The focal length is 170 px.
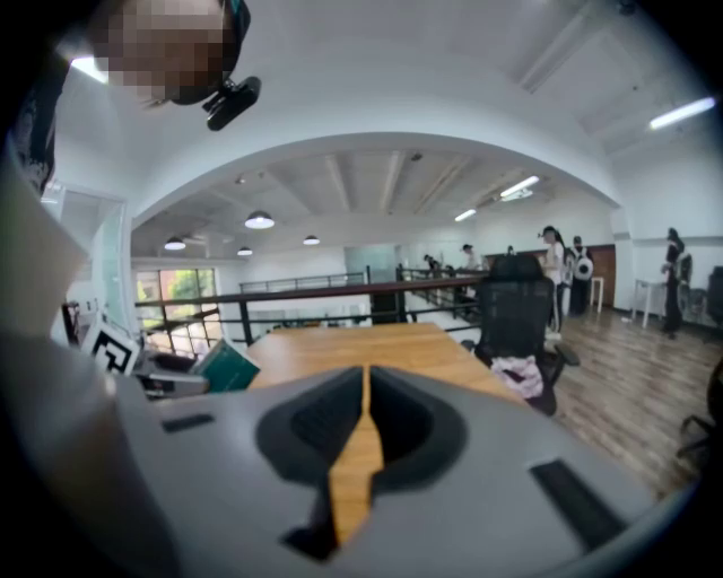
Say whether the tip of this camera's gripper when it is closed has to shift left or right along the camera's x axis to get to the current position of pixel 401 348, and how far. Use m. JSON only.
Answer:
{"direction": "right", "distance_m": 0.161}

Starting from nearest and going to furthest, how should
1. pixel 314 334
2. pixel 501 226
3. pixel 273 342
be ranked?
pixel 273 342, pixel 314 334, pixel 501 226

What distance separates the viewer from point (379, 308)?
514.8 cm

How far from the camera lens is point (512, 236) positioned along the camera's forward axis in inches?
160.06

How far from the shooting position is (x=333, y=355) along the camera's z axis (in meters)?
0.663

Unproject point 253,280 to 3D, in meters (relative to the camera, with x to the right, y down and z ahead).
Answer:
(-4.819, -0.146, 6.545)

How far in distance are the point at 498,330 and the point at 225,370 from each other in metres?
1.320

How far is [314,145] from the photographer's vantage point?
3.666 feet

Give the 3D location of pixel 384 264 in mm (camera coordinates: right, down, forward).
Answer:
(796, -801, 7000)

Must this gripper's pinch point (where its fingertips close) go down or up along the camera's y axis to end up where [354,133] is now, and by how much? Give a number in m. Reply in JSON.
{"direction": "up", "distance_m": 1.199}

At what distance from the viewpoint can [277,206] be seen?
498.5cm

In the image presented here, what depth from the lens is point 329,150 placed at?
121.0 cm

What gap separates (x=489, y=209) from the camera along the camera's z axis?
4741 millimetres

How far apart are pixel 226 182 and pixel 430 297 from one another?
583.8 cm

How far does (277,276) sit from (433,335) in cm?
715.3

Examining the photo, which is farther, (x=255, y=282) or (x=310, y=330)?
(x=255, y=282)

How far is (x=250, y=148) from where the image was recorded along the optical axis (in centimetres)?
105.0

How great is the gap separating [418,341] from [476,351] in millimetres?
635

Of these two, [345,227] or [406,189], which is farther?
[345,227]

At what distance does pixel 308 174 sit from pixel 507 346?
489.5 cm

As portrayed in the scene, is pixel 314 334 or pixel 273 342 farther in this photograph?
pixel 314 334

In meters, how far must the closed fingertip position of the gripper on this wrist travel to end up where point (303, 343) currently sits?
0.775

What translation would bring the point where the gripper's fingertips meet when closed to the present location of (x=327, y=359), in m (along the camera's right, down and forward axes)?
(-0.145, 0.247, 0.524)

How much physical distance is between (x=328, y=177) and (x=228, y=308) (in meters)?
5.806

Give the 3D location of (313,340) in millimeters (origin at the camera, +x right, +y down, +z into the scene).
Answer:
(-264, 287, 818)

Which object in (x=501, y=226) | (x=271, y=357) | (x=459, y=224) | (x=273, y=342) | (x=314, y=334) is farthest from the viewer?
(x=459, y=224)

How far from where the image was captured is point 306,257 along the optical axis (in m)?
6.688
